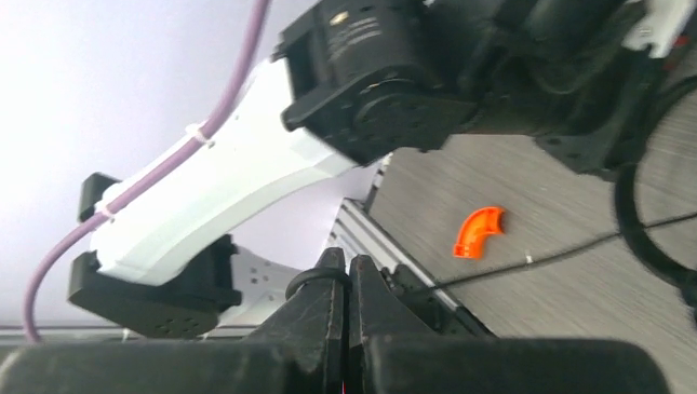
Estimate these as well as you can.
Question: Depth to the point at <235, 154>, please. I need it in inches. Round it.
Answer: Approximately 10 in

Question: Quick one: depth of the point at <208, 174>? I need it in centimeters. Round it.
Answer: Approximately 27 cm

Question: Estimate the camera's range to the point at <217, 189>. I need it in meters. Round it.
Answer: Approximately 0.27 m

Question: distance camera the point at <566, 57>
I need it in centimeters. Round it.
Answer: Approximately 22 cm

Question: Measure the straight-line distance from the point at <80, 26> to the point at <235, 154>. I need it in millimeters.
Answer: Approximately 473 mm

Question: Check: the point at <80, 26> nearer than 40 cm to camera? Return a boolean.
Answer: False

